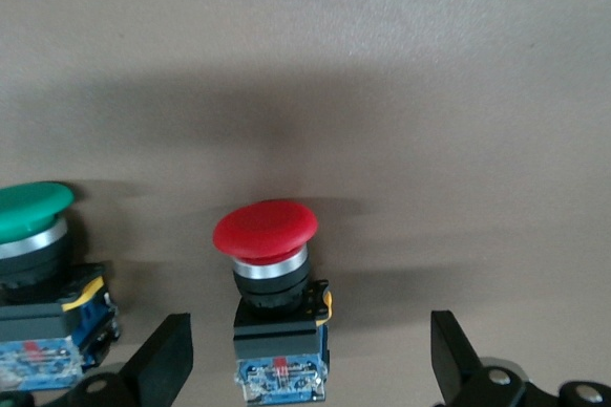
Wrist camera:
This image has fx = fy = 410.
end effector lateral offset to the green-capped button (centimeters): 10 left
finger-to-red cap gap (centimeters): 4
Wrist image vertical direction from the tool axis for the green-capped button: up
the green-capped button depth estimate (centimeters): 15
